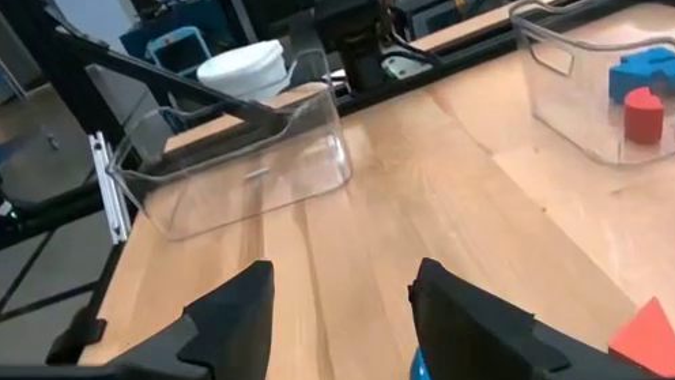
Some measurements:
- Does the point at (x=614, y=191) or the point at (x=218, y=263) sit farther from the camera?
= point at (x=218, y=263)
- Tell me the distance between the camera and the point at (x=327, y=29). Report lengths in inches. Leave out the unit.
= 21.6
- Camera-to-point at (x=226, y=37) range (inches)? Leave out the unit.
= 92.2
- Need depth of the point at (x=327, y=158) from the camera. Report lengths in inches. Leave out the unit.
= 18.4
